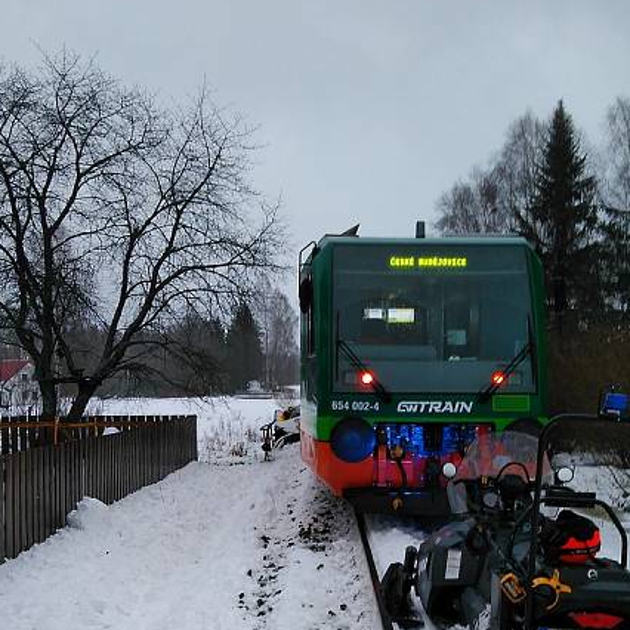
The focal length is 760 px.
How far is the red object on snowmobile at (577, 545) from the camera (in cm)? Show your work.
Opposite edges: (560, 548), (600, 548)
True span ≈ 21.8 cm
Apparent span = 600 − 560 = 40 px
Depth = focal length × true span / apparent span = 760 × 21.8 / 40 = 414.2 cm
